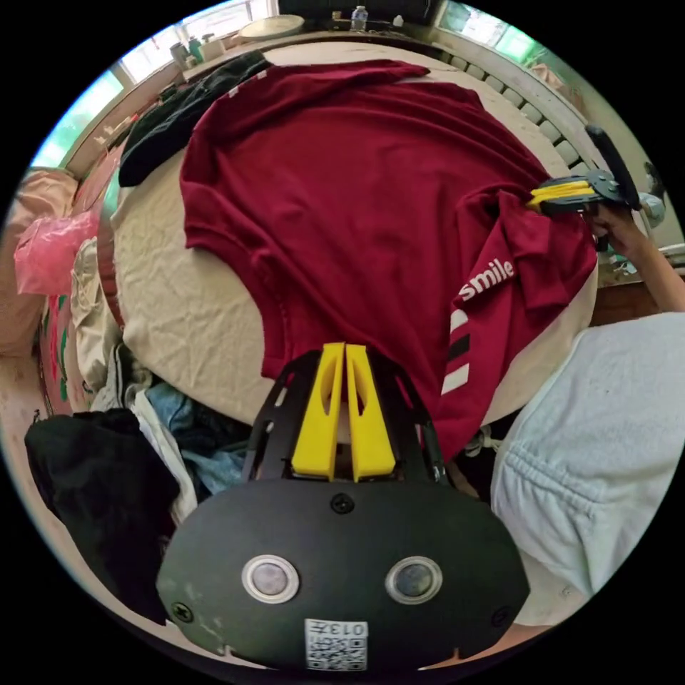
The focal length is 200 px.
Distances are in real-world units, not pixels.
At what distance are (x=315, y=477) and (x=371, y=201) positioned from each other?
244 mm

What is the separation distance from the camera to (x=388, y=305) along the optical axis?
0.183 meters

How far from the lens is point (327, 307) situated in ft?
0.595

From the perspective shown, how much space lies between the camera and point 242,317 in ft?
0.620

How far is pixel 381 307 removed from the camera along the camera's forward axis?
0.184 meters

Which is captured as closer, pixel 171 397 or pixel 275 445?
pixel 275 445

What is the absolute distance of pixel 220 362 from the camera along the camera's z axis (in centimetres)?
19.0

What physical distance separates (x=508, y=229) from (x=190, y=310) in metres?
0.394

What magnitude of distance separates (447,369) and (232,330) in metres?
0.219

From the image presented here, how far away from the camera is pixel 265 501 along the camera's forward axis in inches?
1.73

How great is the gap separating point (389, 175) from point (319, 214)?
10.5 centimetres

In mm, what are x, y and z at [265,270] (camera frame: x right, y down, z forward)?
(-79, -76, 178)

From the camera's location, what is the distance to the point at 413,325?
0.190 meters

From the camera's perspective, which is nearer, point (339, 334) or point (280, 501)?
point (280, 501)

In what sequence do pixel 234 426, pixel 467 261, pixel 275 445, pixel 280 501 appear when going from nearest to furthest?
1. pixel 280 501
2. pixel 275 445
3. pixel 467 261
4. pixel 234 426

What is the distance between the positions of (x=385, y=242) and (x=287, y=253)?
3.89 inches

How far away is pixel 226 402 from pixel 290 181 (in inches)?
10.18

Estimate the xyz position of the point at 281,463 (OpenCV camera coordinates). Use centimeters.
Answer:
(-2.2, 3.9, 6.0)

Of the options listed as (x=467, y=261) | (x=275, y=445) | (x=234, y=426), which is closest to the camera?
(x=275, y=445)

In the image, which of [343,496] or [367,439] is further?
[367,439]

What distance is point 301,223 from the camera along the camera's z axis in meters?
0.179

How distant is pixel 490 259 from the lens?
0.570 feet

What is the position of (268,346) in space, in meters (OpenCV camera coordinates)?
(-0.074, -0.002, 0.186)
